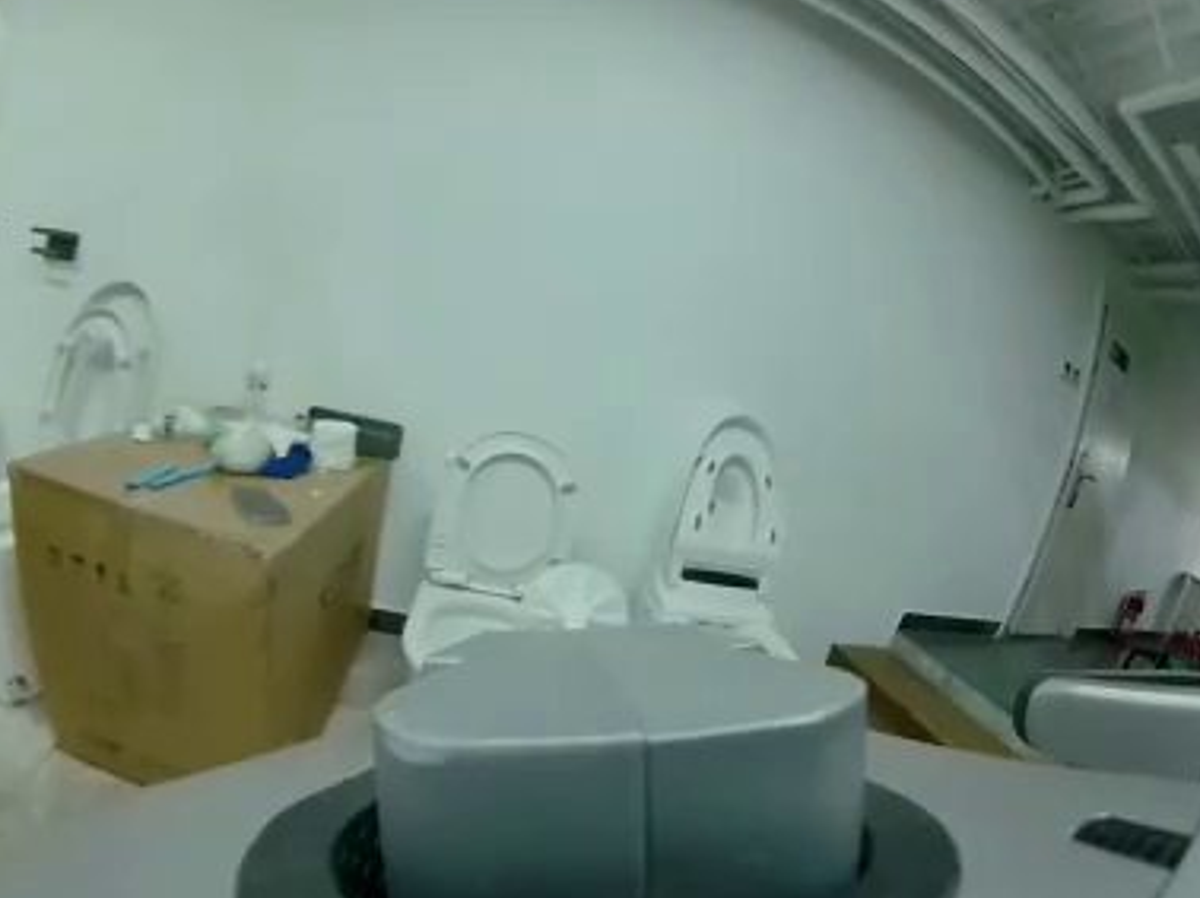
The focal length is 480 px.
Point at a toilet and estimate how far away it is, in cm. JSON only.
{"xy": [503, 572], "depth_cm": 119.6}
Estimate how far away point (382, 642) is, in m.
1.46
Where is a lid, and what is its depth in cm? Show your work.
Pixel: (503, 509)
Opposite edges: (490, 592), (517, 436)
Size in the image = √((517 − 490)² + (592 − 436)²) = 158 px
True size ≈ 41.3 cm
Distance from the camera = focal length × true size ÷ size in the image = 480 × 41.3 ÷ 158 = 125.5 cm
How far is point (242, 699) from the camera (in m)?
0.63
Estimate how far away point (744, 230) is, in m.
1.42
